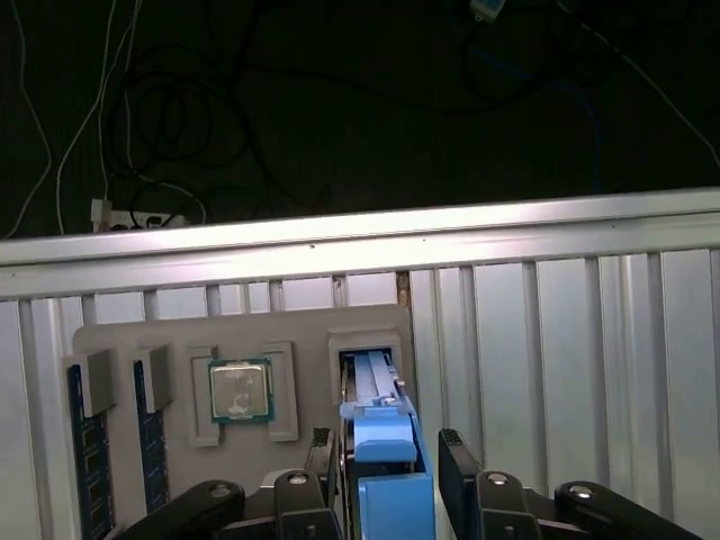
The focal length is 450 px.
**quick q: the disk at (385, 489) farther from cam than point (659, 385)? Write 1 for yes and 0 for no.**
0

**Which object, point (431, 514) or point (330, 302), has more distance to the camera?**
Point (330, 302) lies farther out.

**From the camera, how far is point (296, 438)?**
It's roughly 262 mm from the lens.

**point (286, 155) or point (111, 299) nearer to camera**
It looks like point (111, 299) is nearer.

**Point (296, 79) is how far from the camera?**
It's about 1093 mm away.

**Determine the distance from point (330, 302) to point (286, 155).**
Just about 895 mm.

